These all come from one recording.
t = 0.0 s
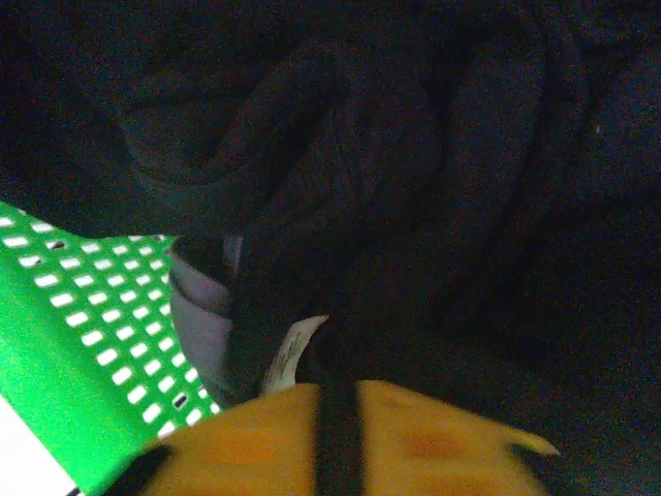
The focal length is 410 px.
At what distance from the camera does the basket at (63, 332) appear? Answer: 115 millimeters
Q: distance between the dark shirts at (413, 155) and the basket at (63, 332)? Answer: 119 millimeters
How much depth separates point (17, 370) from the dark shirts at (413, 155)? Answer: 30 millimeters
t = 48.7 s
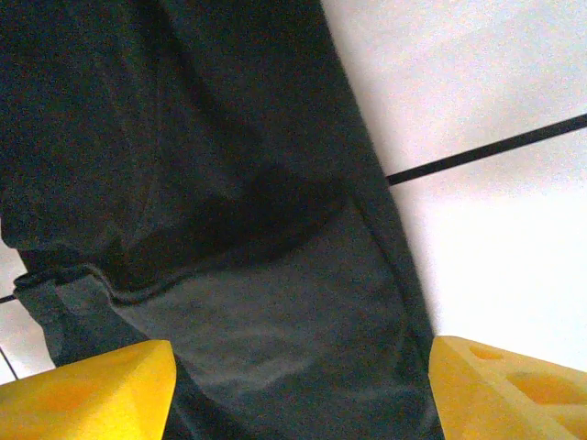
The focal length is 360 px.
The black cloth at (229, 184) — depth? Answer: 150 millimeters
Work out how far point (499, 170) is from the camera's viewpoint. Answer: 119 millimeters
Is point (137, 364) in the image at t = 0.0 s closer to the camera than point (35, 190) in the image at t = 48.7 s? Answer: Yes
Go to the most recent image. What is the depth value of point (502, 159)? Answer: 118 millimeters
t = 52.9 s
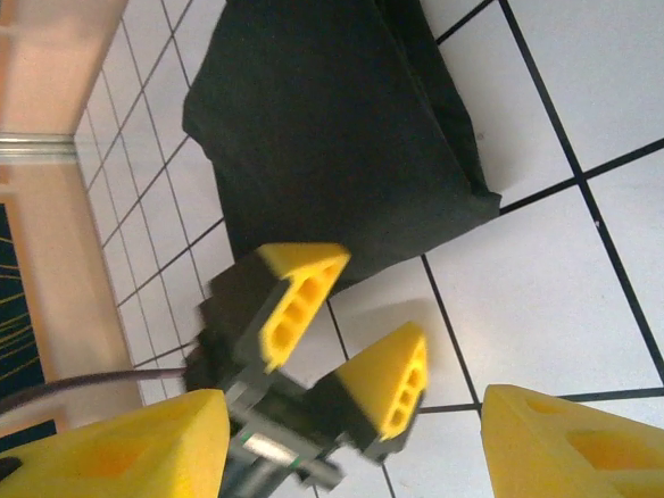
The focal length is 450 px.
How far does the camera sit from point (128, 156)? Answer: 599 millimeters
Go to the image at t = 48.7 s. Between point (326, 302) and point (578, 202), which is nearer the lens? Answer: Point (578, 202)
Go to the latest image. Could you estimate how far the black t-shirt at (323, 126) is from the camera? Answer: 299 millimeters
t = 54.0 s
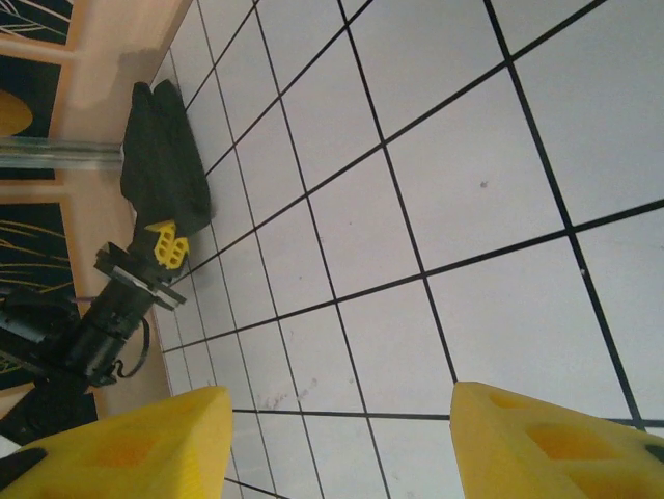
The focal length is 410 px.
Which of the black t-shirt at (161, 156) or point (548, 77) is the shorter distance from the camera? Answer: Point (548, 77)
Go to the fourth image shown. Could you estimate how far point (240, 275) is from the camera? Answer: 485 millimeters
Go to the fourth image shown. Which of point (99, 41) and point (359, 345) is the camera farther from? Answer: Point (99, 41)
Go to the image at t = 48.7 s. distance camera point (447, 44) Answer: 114 millimeters
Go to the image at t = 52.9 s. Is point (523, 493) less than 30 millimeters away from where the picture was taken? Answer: No
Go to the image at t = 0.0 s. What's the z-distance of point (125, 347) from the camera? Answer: 130 millimeters
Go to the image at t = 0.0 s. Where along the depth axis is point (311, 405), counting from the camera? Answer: 78 millimeters
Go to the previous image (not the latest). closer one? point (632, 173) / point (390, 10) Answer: Point (632, 173)
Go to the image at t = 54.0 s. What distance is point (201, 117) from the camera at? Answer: 513 millimeters
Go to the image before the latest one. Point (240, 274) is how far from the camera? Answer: 208 millimeters
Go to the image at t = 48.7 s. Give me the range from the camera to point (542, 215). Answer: 118 millimeters
